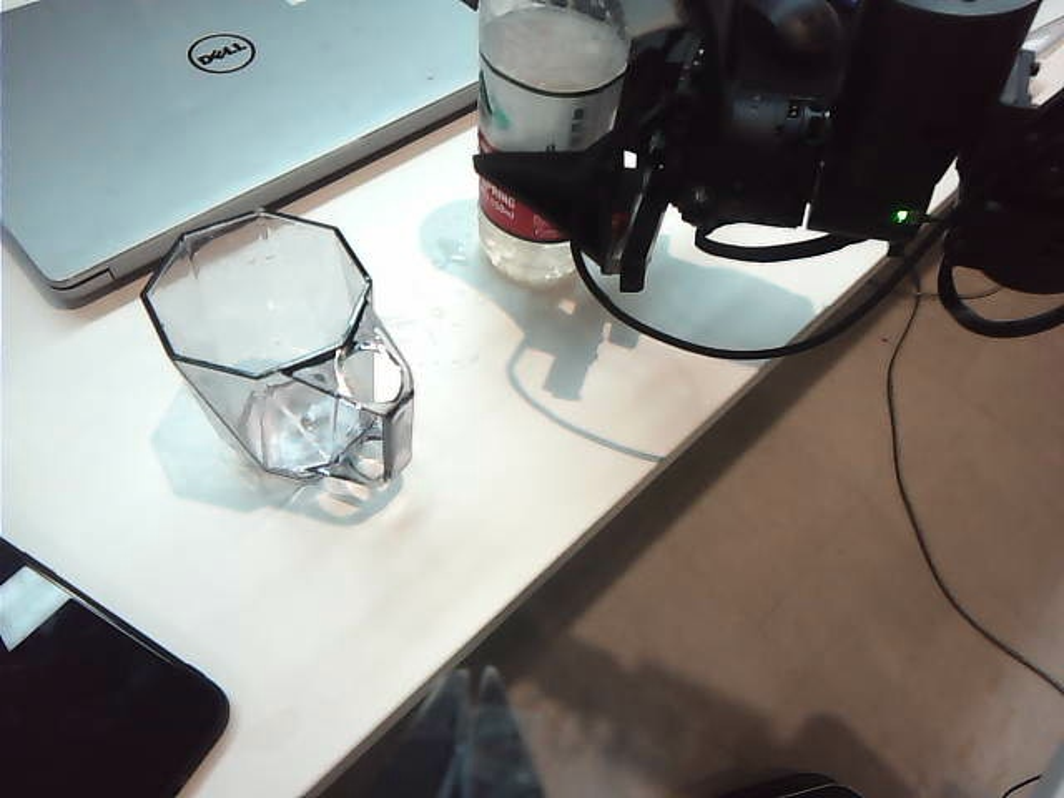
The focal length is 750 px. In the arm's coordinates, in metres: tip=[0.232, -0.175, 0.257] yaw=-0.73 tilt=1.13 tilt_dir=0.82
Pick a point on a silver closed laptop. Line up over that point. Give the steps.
Silver closed laptop: pixel (201, 117)
Going straight down, the gripper lands: below the image
Error right in the image ~ -0.188 m
Error up in the image ~ 0.366 m
Image right, in the arm's axes = (cos(yaw), sin(yaw)) = (cos(-0.73), sin(-0.73)) = (0.745, -0.667)
Image up, in the arm's axes = (-sin(yaw), cos(yaw)) = (0.667, 0.745)
Move = error right * image right + error up * image up = -0.188 * (0.745, -0.667) + 0.366 * (0.667, 0.745) = (0.104, 0.398) m
Goal = tip + move = (0.232, -0.175) + (0.104, 0.398) = (0.336, 0.223) m
Distance to move = sqrt(0.104**2 + 0.398**2) = 0.411 m
Lined up before the move (within 0.02 m)? 0.411 >= 0.02, so no
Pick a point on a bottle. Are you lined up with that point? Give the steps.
Bottle: pixel (541, 100)
Going straight down, the gripper lands: below the image
Error right in the image ~ 0.008 m
Error up in the image ~ 0.280 m
Image right, in the arm's axes = (cos(yaw), sin(yaw)) = (cos(-0.73), sin(-0.73)) = (0.745, -0.667)
Image up, in the arm's axes = (-sin(yaw), cos(yaw)) = (0.667, 0.745)
Move = error right * image right + error up * image up = 0.008 * (0.745, -0.667) + 0.280 * (0.667, 0.745) = (0.193, 0.203) m
Goal = tip + move = (0.232, -0.175) + (0.193, 0.203) = (0.425, 0.028) m
Distance to move = sqrt(0.193**2 + 0.203**2) = 0.280 m
Lined up (within 0.02 m)? 0.280 >= 0.02, so no
